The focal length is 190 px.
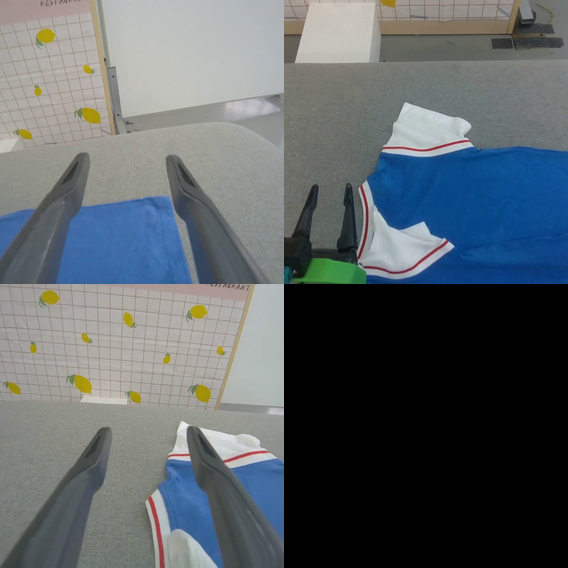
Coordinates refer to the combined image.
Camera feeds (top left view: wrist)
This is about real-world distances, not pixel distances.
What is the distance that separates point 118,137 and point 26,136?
690 mm

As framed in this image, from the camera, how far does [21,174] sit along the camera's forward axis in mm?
336

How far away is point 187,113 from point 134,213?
3.577 ft

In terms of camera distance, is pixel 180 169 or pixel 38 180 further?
pixel 38 180

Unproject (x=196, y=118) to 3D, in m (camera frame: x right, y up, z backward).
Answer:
(0.326, 0.138, -1.213)

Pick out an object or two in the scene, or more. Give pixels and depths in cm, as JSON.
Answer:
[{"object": "wheeled white board", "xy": [207, 51], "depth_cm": 105.3}]

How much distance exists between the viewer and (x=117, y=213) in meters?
0.258

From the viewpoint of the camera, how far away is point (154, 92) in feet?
3.644

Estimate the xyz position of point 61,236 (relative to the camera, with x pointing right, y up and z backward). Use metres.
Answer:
(-0.029, -0.034, -0.067)

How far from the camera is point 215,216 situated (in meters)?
0.072

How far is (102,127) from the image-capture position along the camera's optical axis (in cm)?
97.1

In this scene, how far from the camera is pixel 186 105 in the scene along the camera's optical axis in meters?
1.205

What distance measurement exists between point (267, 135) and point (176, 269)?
1.069 m

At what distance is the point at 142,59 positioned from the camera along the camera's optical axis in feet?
3.276

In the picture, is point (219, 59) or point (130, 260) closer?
point (130, 260)

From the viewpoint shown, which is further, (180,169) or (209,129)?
(209,129)

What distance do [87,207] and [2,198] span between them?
5.79 inches

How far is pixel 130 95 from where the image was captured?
3.573 feet
